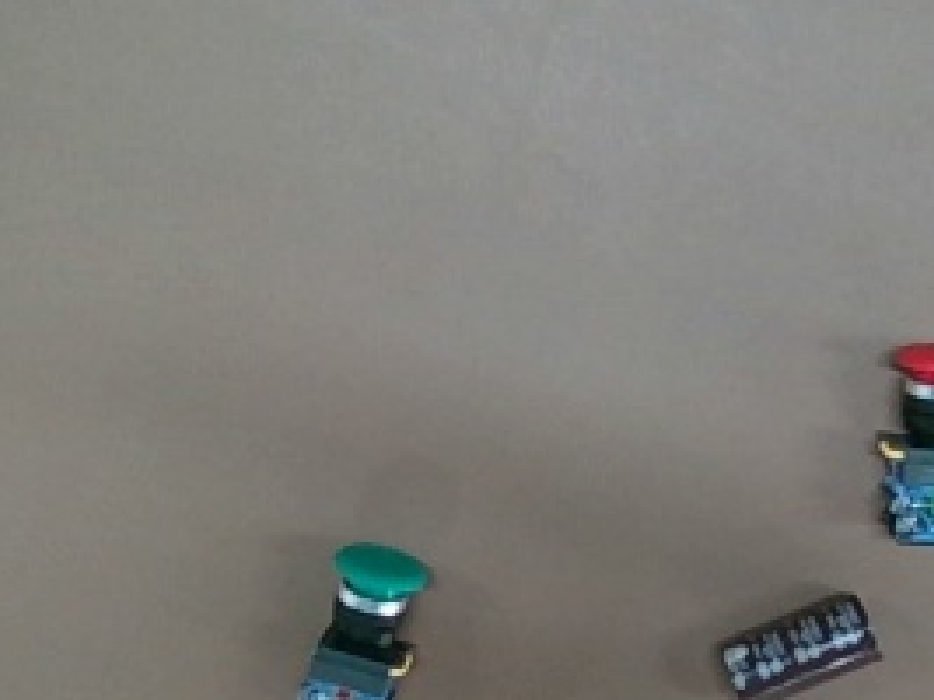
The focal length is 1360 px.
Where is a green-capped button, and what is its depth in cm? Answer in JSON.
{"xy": [383, 572], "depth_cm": 54.9}
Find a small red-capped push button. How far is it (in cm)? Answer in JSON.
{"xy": [925, 362], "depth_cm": 53.5}
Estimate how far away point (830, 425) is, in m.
0.56
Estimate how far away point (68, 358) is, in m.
0.56
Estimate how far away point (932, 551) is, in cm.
57.0
